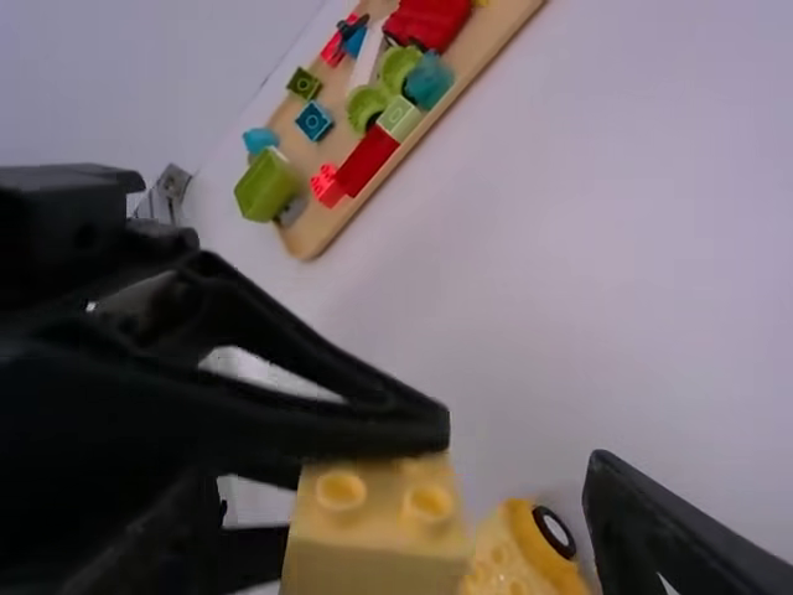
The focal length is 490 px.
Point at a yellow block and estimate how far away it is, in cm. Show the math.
Pixel: (377, 534)
Endpoints: (290, 523), (464, 523)
Span in the image = 464 − 290 = 174 px
Real span ≈ 2.9 cm
Distance = focal length × real span / span in the image = 490 × 2.9 / 174 = 8.2 cm
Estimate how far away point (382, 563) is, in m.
0.079
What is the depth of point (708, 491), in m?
0.215
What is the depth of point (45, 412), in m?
0.075
